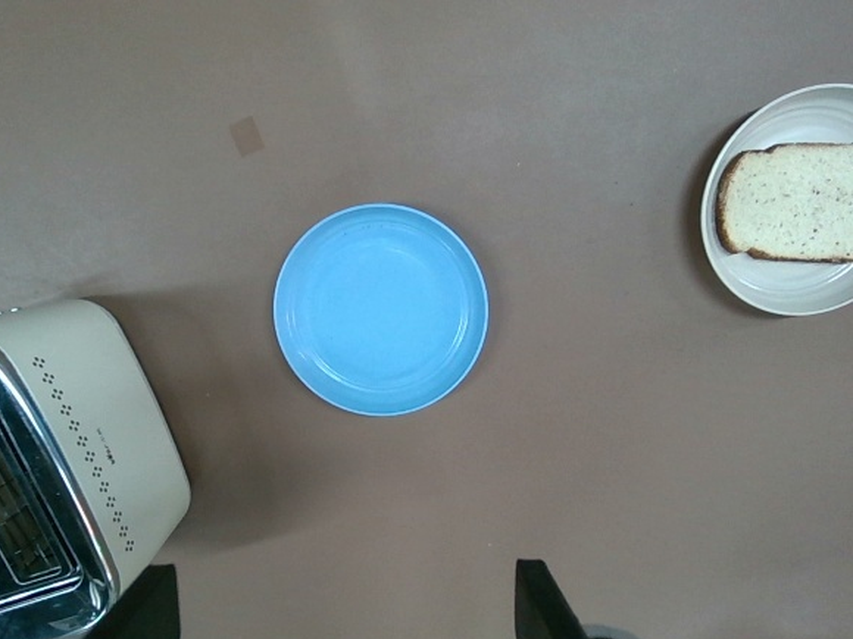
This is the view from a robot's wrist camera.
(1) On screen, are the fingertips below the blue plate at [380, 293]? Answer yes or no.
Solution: Yes
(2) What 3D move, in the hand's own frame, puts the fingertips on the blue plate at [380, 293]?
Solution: Right: 0.3 cm, up: 9.1 cm, forward: 38.3 cm
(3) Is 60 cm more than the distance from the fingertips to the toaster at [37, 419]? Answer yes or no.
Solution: Yes
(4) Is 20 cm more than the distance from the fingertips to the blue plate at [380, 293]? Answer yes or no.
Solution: No
